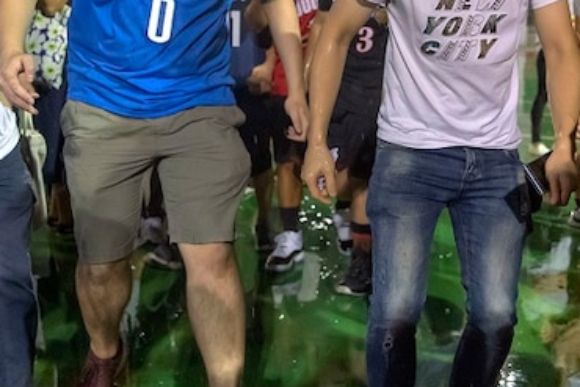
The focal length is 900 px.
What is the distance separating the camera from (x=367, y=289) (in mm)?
5302

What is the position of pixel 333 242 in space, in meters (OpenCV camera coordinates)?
(0.31, 0.34, 6.38)

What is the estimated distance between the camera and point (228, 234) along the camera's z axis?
350 cm

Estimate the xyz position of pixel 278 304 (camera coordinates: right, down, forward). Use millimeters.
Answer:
(-59, 636, 5185)

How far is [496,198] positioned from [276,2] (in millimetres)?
1229

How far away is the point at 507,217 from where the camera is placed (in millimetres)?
3139

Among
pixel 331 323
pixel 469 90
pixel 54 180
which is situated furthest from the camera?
pixel 54 180

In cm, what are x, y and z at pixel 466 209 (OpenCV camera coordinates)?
(64, 6, 318)

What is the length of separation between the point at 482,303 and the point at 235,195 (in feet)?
3.43

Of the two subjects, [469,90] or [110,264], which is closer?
[469,90]

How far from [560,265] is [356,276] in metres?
1.45

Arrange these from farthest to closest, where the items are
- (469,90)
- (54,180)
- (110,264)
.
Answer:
(54,180) → (110,264) → (469,90)

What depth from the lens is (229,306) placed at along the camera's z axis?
347 cm

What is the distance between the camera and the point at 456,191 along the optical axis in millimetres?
3155

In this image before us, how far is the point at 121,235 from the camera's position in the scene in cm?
365

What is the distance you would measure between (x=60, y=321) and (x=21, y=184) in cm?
148

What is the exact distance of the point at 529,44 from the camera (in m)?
24.3

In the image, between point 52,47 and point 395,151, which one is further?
point 52,47

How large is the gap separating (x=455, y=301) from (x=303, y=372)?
1.25 meters

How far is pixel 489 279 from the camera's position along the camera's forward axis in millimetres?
3134

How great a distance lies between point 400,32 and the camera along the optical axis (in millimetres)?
3176

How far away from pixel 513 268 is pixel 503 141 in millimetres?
458

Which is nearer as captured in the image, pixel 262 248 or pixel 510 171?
pixel 510 171
